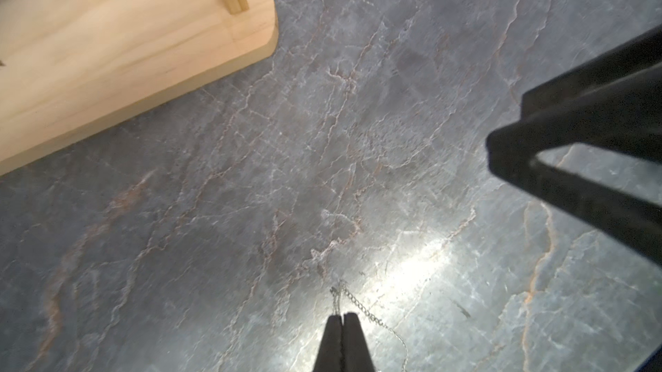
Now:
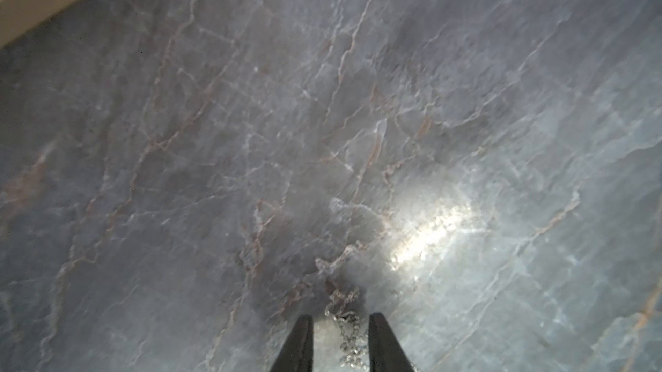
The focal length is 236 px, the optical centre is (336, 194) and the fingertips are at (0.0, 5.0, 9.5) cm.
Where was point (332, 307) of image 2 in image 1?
[321, 284]
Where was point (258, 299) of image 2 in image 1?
[271, 278]
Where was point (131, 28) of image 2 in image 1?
[211, 109]
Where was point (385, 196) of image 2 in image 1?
[356, 209]
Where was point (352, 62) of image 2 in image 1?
[336, 131]
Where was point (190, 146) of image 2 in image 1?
[237, 175]
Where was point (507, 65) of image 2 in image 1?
[423, 135]
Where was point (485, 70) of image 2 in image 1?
[411, 137]
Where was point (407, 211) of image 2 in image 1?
[370, 219]
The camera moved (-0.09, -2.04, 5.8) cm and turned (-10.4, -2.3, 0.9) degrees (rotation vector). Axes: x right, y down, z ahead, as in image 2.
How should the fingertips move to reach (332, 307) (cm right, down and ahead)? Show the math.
Match in image 1: (321, 284)
Lens distortion: small
Corrected for the turn = (321, 284) rotated by (10.4, 2.3, -0.9) degrees = (332, 238)
Parallax in y = 238 - 307 = -69 px
Pixels from centre = 238 - 194 = 44 px
Depth = (focal length · move down - pixels from centre · move ahead) / parallax = (236 · (-2.04) - 44 · 5.8) / (-69) = (-481.44 - 255.2) / (-69) = -736.64 / (-69) = 10.7 cm
Right of the camera ≈ -0.2 cm
Down from the camera ≈ 4.8 cm
Offset = (right, down, depth) - fingertips = (-0.2, 4.8, 10.7) - (0.0, 5.0, 9.5) = (-0.2, -0.2, 1.2) cm
Between the fingers? maybe
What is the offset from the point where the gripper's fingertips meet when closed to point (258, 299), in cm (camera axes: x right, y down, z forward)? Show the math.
Match in image 1: (271, 278)
Lens distortion: small
Corrected for the turn = (271, 278) rotated by (10.4, 2.3, -0.9) degrees = (285, 232)
Parallax in y = 232 - 299 = -67 px
Pixels from centre = 232 - 194 = 38 px
Depth = (focal length · move down - pixels from centre · move ahead) / parallax = (236 · (-2.04) - 38 · 5.8) / (-67) = (-481.44 - 220.4) / (-67) = -701.84 / (-67) = 10.5 cm
Right of the camera ≈ -3.5 cm
Down from the camera ≈ 4.4 cm
Offset = (right, down, depth) - fingertips = (-3.5, 4.4, 10.5) - (0.0, 5.0, 9.5) = (-3.5, -0.6, 1.0) cm
Between the fingers? maybe
